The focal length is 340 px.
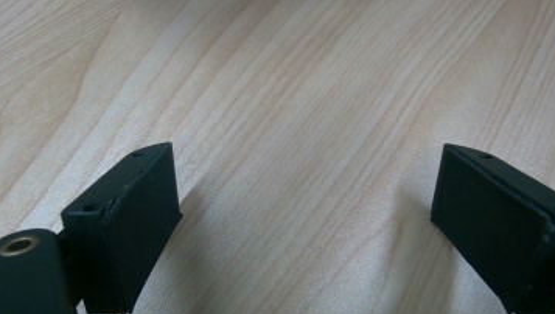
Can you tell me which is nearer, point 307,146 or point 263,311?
point 263,311

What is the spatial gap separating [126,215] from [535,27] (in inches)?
6.60

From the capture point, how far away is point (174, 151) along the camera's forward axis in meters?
0.114

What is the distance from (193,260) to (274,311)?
27 millimetres

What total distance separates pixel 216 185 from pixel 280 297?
1.52 inches

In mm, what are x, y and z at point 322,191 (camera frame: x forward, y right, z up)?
(106, 14, -11)

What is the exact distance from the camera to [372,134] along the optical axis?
0.115m

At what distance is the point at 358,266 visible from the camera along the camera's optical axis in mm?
96

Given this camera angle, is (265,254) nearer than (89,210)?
No

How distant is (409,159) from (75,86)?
122 millimetres

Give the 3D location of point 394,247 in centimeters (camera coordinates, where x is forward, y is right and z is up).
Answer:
(9.8, 3.4, -2.7)

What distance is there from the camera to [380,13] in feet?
0.466

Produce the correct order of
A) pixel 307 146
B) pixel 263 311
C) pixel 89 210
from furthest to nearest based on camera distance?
pixel 307 146, pixel 263 311, pixel 89 210

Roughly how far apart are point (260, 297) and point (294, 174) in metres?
0.038

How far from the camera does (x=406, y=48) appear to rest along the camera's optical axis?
5.23 inches

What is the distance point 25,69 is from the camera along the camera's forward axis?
0.422 feet

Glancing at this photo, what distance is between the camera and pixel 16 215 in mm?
103

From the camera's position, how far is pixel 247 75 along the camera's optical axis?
12.7 cm

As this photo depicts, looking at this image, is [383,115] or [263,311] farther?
[383,115]

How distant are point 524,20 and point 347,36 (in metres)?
0.076

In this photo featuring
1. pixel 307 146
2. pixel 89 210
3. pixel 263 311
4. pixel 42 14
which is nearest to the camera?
pixel 89 210

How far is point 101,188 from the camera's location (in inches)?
2.75

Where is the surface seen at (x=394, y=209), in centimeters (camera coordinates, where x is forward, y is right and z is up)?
(10.3, 3.6, -1.6)
